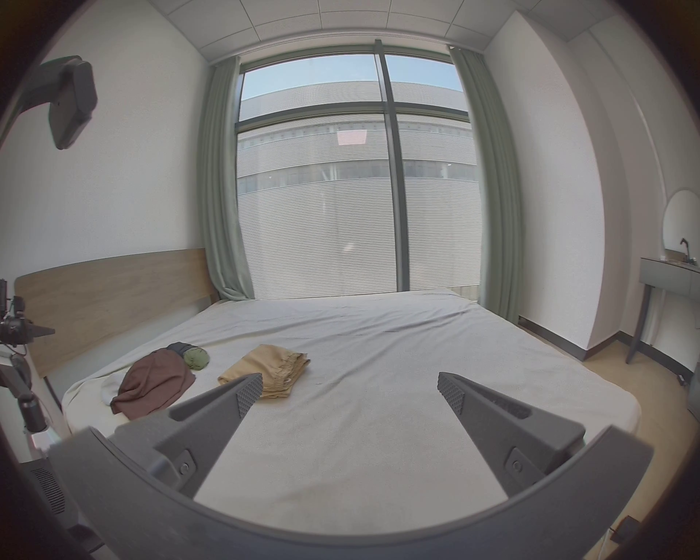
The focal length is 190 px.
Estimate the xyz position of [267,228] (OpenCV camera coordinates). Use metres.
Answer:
(-0.709, -0.448, 1.538)

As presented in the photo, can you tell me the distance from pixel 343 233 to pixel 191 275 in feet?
4.137

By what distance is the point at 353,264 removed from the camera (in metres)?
1.595

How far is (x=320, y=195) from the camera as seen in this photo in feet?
4.916

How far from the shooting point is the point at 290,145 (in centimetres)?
140.9

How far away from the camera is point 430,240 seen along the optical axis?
1.448m

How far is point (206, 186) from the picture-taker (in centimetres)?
122.8

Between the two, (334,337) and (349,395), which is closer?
(349,395)

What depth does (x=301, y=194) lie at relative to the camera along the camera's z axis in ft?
4.905

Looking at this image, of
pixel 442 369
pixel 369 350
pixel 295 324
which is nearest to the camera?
pixel 442 369

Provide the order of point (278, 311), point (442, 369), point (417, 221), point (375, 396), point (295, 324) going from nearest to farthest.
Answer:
1. point (375, 396)
2. point (442, 369)
3. point (295, 324)
4. point (278, 311)
5. point (417, 221)

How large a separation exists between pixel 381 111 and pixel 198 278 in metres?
2.092

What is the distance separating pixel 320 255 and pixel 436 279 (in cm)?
99.5

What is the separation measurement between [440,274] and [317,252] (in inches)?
41.56

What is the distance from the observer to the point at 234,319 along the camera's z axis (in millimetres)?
1054

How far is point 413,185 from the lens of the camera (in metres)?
1.380

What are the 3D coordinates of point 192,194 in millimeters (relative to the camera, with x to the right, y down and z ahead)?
(-1333, -724, 1230)

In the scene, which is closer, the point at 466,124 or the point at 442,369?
the point at 442,369

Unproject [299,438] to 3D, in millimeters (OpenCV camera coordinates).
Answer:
(-110, 352, 337)

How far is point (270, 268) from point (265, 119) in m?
1.379

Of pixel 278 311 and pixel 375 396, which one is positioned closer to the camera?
pixel 375 396

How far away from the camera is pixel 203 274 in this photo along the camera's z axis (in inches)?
51.51

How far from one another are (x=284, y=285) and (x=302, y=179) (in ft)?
3.058
